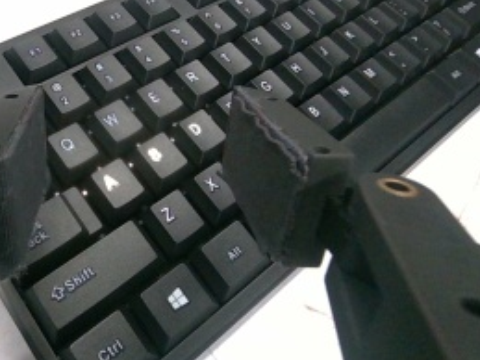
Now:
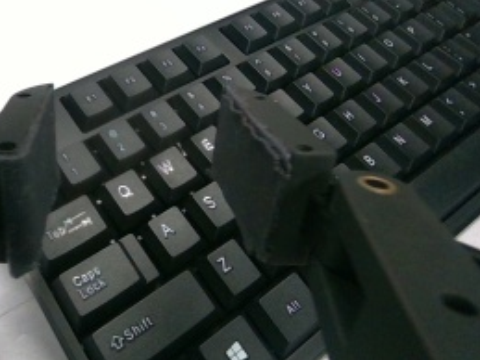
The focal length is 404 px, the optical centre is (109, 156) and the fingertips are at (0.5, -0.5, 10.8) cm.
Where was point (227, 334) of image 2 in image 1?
[168, 282]
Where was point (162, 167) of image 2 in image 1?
[107, 120]
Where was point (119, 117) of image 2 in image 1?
[64, 71]
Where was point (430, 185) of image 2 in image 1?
[370, 135]
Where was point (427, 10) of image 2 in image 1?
out of view
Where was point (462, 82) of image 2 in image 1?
[405, 36]
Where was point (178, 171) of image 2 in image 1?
[124, 124]
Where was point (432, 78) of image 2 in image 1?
[377, 32]
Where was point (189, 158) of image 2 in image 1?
[136, 112]
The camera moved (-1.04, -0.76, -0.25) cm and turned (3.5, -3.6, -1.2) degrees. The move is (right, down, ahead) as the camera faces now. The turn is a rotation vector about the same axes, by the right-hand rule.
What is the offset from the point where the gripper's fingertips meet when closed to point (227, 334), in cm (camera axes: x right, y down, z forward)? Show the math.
Same point in image 1: (168, 282)
Lens distortion: small
Without the rotation = (168, 282) rotated by (-3.5, 3.6, 1.2) degrees = (193, 313)
Disparity in x = 193 - 227 = -34 px
Pixels from centre = 193 - 109 = 84 px
Depth = (focal length × move right - pixels from centre × move ahead) / disparity = (404 × (-1.04) - 84 × (-0.25)) / (-34) = (-420.16 - (-21)) / (-34) = -399.16 / (-34) = 11.7 cm
Right of the camera = (x - centre x) × depth / focal length = (227 - 109) × 11.7 / 404 = 3.4 cm
Down from the camera = (y - centre y) × depth / focal length = (334 - 156) × 11.7 / 404 = 5.2 cm
Offset = (right, down, depth) - fingertips = (3.4, 5.2, 11.7) - (0.5, -0.5, 10.8) = (2.9, 5.7, 0.9) cm
Is that point where the fingertips would close? no
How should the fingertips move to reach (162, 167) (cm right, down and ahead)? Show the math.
Same point in image 1: (107, 120)
Lens distortion: small
Without the rotation = (107, 120) rotated by (-3.5, 3.6, 1.2) degrees = (133, 145)
Disparity in x = 133 - 162 = -29 px
Pixels from centre = 133 - 109 = 24 px
Depth = (focal length × move right - pixels from centre × move ahead) / disparity = (404 × (-1.04) - 24 × (-0.25)) / (-29) = (-420.16 - (-6)) / (-29) = -414.16 / (-29) = 14.3 cm
Right of the camera = (x - centre x) × depth / focal length = (162 - 109) × 14.3 / 404 = 1.9 cm
Down from the camera = (y - centre y) × depth / focal length = (167 - 156) × 14.3 / 404 = 0.4 cm
Offset = (right, down, depth) - fingertips = (1.9, 0.4, 14.3) - (0.5, -0.5, 10.8) = (1.4, 0.9, 3.5) cm
Is that point where the fingertips would close? no
